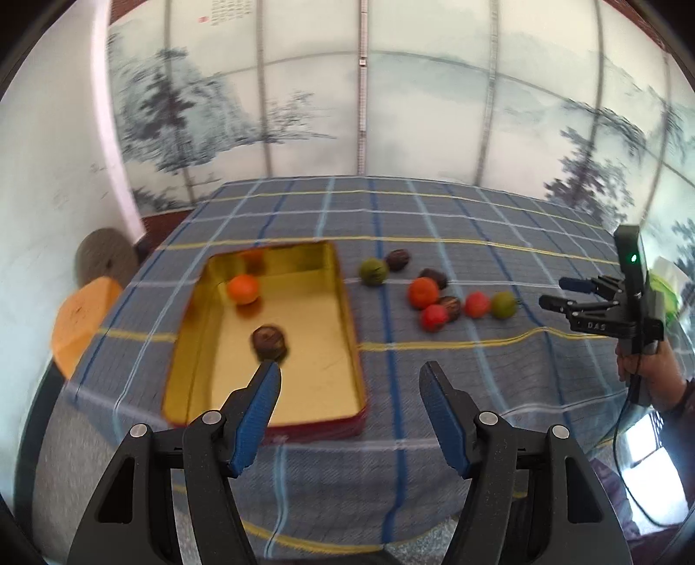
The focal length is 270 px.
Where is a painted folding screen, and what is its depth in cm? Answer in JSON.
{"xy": [369, 108], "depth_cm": 81.0}
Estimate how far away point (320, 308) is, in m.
0.326
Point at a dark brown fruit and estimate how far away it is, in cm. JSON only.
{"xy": [269, 341], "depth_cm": 26.0}
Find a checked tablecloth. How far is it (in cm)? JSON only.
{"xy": [434, 226], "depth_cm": 48.2}
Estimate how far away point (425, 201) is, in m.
0.572
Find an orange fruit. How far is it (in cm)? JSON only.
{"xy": [243, 288], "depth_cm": 31.0}
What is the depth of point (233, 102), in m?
0.923
